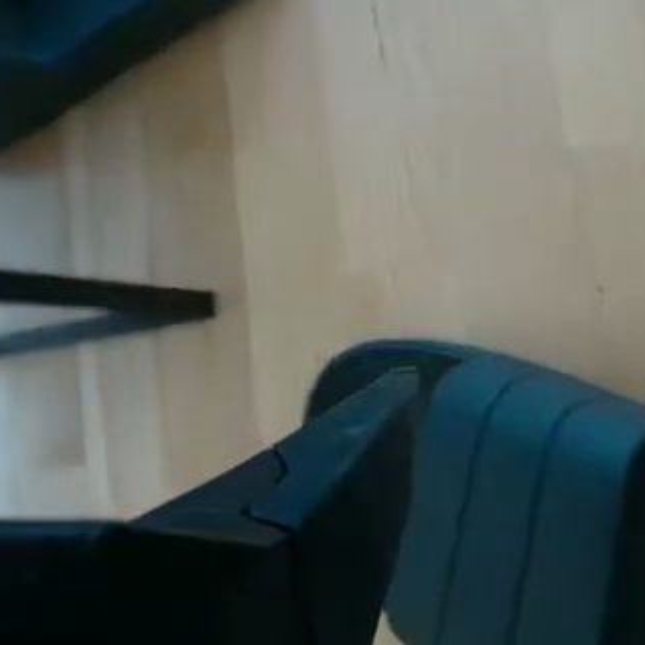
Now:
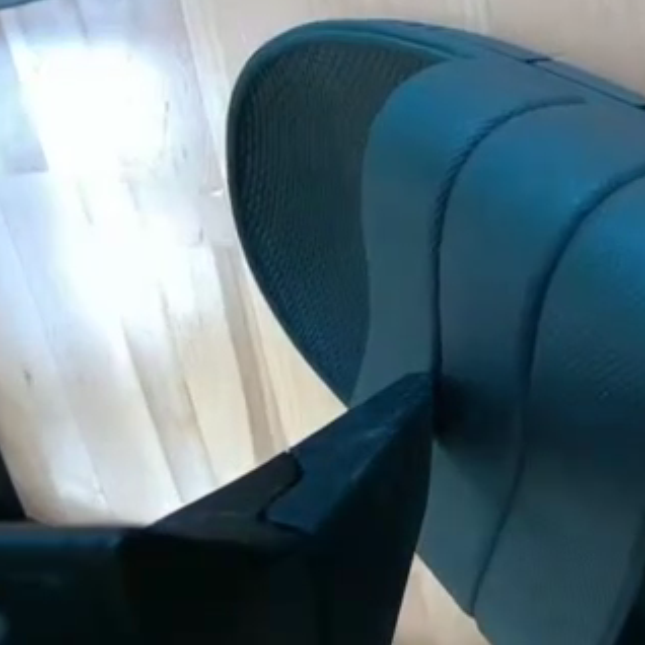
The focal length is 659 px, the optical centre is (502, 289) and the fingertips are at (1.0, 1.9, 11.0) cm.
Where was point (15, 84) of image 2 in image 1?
[76, 396]
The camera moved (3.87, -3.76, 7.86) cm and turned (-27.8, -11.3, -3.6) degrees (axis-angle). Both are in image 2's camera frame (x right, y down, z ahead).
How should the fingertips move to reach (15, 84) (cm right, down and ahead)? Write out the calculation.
Match in image 1: (76, 396)
Lens distortion: small
Without the rotation = (76, 396) rotated by (27.8, 11.3, 3.6) degrees = (232, 50)
Disparity in x = 232 - 15 = 217 px
Pixels from centre = 232 - 502 = -270 px
Depth = (focal length × move right - pixels from centre × move ahead) / disparity = (659 × 3.87 - (-270) × 7.86) / 217 = (2550.33 - (-2122.2)) / 217 = 4672.53 / 217 = 21.5 cm
Right of the camera ≈ -16.1 cm
Down from the camera ≈ -6.8 cm
Offset = (right, down, depth) - fingertips = (-16.1, -6.8, 21.5) - (1.0, 1.9, 11.0) = (-17.1, -8.7, 10.5) cm
Between the fingers? no
